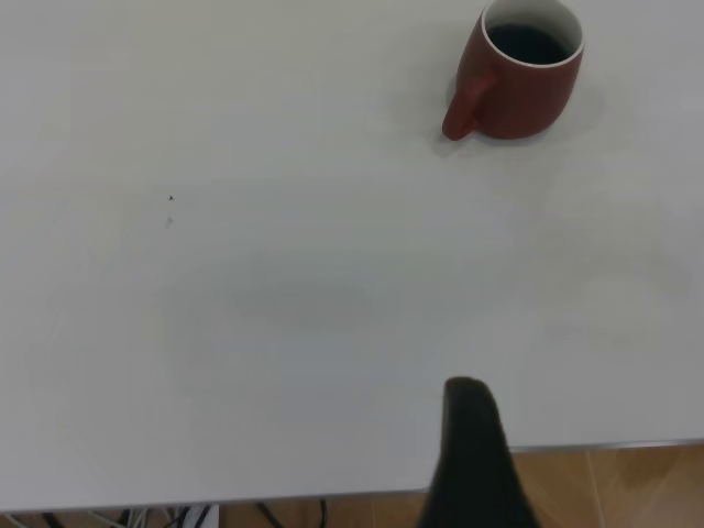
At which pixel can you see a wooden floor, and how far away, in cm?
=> [615, 485], 137.7 cm
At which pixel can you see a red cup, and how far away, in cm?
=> [517, 72], 48.3 cm
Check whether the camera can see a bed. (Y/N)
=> N
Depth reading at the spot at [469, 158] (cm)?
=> 56.4 cm
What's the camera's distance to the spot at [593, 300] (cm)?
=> 51.0 cm
